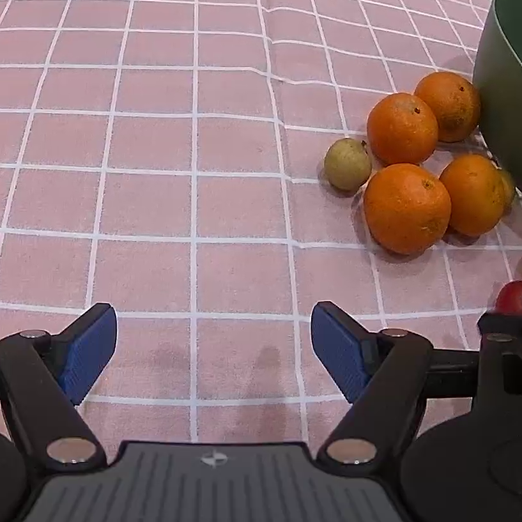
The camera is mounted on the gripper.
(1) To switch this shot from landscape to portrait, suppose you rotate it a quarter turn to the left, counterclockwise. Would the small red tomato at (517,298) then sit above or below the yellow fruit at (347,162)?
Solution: above
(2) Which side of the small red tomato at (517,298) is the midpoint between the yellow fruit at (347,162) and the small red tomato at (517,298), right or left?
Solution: left
